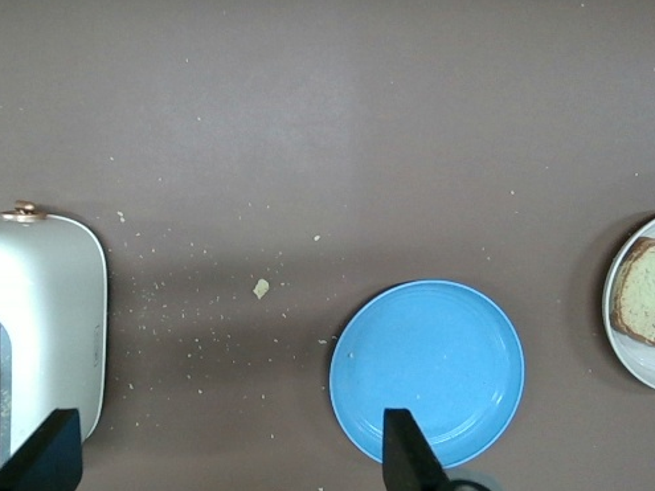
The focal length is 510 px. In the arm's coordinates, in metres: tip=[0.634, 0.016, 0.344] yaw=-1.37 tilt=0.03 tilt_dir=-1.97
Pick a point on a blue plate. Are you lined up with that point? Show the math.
Blue plate: pixel (430, 348)
Going straight down, the gripper lands at: (246, 250)
Gap right in the image ≈ 0.186 m
Gap up in the image ≈ -0.106 m
Image right, in the arm's axes = (cos(yaw), sin(yaw)) = (cos(-1.37), sin(-1.37)) = (0.199, -0.980)
Image up, in the arm's axes = (-sin(yaw), cos(yaw)) = (0.980, 0.199)
Move = gap right × image right + gap up × image up = 0.186 × (0.199, -0.980) + (-0.106) × (0.980, 0.199) = (-0.067, -0.203) m
Target = tip + move = (0.634, 0.016) + (-0.067, -0.203) = (0.567, -0.187) m
Distance to move = √((-0.067)² + (-0.203)²) = 0.214 m
Lined up (within 0.02 m)? 0.214 ≥ 0.02, so no
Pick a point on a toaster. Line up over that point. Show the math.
Toaster: pixel (7, 286)
Going straight down, the gripper lands at: (246, 250)
Gap right in the image ≈ -0.161 m
Gap up in the image ≈ 0.005 m (measured in the arm's xy plane; from this camera angle, the point appears below the landing spot)
Image right, in the arm's axes = (cos(yaw), sin(yaw)) = (cos(-1.37), sin(-1.37)) = (0.199, -0.980)
Image up, in the arm's axes = (-sin(yaw), cos(yaw)) = (0.980, 0.199)
Move = gap right × image right + gap up × image up = -0.161 × (0.199, -0.980) + 0.005 × (0.980, 0.199) = (-0.027, 0.159) m
Target = tip + move = (0.634, 0.016) + (-0.027, 0.159) = (0.607, 0.175) m
Distance to move = √((-0.027)² + 0.159²) = 0.161 m
Lined up before moving (within 0.02 m)? 0.161 ≥ 0.02, so no
